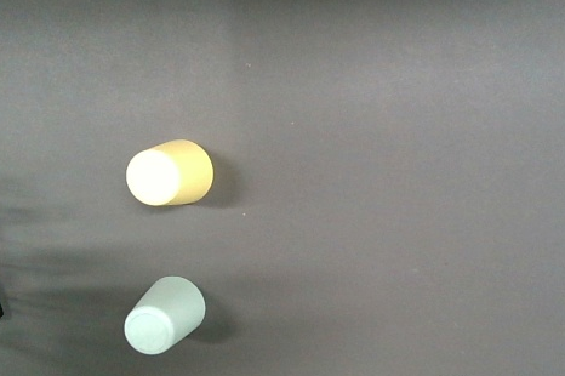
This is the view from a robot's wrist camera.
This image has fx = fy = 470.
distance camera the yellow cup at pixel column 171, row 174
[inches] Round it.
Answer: 19in
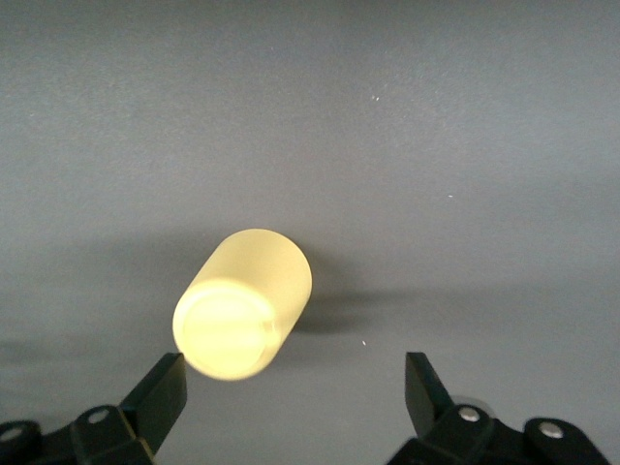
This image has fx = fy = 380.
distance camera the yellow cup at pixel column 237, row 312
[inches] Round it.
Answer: 7in
